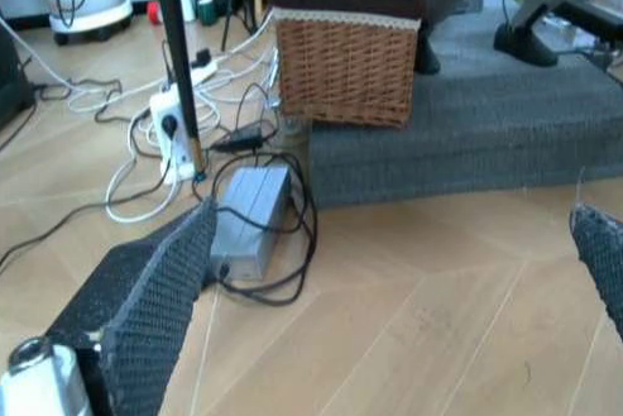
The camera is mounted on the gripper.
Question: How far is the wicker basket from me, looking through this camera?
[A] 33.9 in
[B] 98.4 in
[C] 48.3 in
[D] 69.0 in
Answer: A

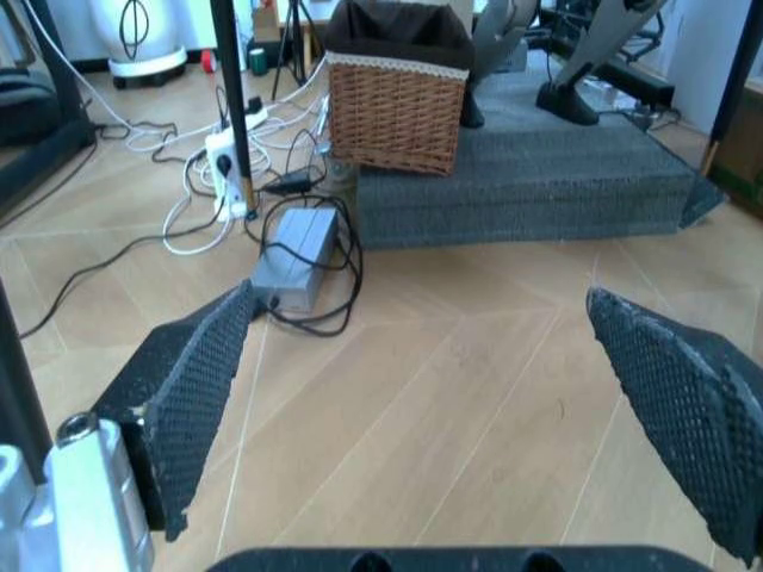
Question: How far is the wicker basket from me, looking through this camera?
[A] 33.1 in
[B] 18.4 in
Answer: A

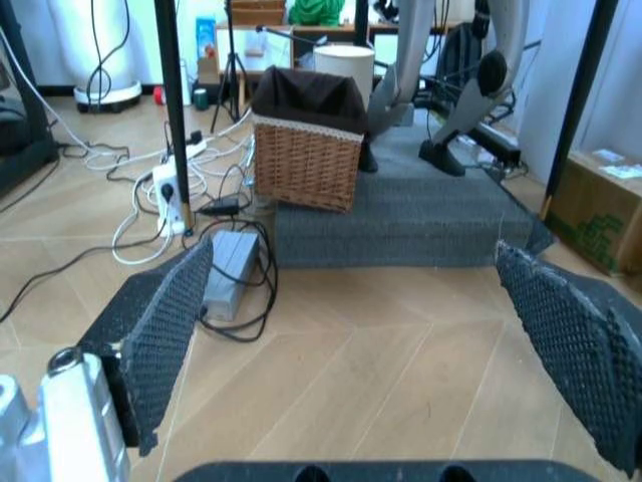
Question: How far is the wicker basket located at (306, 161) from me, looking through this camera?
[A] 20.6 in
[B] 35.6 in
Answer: B

